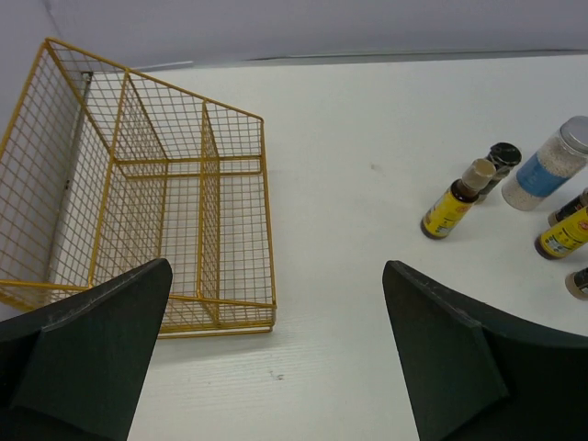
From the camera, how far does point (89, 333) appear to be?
0.09 metres

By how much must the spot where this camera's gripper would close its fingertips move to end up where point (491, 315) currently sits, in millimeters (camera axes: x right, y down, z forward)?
(55, 5, -62)

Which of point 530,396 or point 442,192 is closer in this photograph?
point 530,396

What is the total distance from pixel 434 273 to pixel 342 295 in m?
0.14

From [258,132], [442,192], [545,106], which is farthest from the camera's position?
[545,106]

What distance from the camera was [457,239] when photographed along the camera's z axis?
1.739ft

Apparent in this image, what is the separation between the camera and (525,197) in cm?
54.1

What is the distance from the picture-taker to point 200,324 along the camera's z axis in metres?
0.43

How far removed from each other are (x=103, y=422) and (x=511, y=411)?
0.325ft

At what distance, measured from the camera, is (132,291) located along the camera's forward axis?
11.4 cm

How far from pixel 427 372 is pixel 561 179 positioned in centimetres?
52.0

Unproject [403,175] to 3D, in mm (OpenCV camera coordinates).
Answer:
(184, -82, 580)

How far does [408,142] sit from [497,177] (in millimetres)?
162

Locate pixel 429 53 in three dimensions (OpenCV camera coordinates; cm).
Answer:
(29.5, -36.7, 75.5)

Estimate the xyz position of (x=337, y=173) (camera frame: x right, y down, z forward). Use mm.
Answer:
(76, -86, 579)

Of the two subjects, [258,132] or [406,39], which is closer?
[258,132]

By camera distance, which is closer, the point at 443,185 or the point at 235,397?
the point at 235,397

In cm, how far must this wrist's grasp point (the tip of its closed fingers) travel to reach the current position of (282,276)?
35.0

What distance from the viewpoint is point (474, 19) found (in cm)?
70.9

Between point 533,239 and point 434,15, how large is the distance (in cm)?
46.5

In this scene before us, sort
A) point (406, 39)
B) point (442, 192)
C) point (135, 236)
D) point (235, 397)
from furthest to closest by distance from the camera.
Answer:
point (406, 39) → point (442, 192) → point (135, 236) → point (235, 397)

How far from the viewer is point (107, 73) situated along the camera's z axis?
2.227ft

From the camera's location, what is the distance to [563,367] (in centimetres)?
5.2

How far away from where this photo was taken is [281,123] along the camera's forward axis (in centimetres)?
62.5

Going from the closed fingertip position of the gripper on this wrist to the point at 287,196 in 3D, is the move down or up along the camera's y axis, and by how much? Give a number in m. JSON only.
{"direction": "up", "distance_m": 0.064}

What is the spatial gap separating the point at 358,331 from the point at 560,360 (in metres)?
0.43

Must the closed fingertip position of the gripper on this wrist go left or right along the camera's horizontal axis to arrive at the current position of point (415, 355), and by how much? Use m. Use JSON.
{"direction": "right", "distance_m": 0.045}
